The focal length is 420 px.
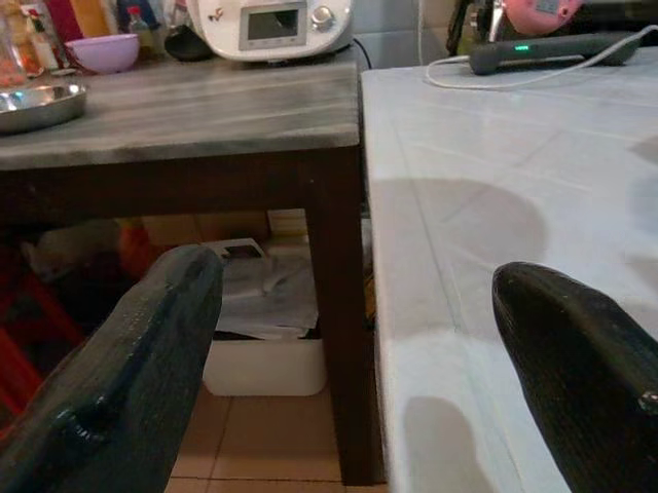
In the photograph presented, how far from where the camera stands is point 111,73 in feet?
2.842

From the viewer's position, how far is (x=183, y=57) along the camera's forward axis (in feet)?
2.954

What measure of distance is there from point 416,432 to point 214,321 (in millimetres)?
71

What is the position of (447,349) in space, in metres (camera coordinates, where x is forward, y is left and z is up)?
(0.151, -0.042, -0.038)

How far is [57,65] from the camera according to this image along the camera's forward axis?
0.921 m

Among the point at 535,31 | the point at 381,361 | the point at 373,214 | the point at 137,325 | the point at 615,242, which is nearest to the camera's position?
the point at 137,325

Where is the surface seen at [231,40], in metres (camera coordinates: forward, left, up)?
(0.727, 0.178, 0.361)

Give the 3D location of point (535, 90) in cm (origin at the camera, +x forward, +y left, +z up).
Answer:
(46.2, -22.5, 17.3)

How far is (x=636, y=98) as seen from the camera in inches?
15.91

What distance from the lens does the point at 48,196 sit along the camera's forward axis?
0.458 m

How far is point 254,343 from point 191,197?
0.503m

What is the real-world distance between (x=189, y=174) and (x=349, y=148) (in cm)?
16.7

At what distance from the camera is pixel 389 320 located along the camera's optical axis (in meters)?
0.167

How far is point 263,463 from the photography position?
86.7cm

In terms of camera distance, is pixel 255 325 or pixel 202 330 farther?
pixel 255 325

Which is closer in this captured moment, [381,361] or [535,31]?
[381,361]

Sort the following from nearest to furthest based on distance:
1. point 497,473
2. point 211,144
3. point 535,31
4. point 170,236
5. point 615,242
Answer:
point 497,473 < point 615,242 < point 211,144 < point 535,31 < point 170,236

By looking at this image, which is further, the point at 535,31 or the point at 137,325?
the point at 535,31

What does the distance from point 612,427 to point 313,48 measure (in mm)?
737

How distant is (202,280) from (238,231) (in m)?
0.963

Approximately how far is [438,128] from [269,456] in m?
0.782

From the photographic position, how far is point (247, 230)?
102.4 centimetres

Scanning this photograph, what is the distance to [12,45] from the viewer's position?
0.723 metres
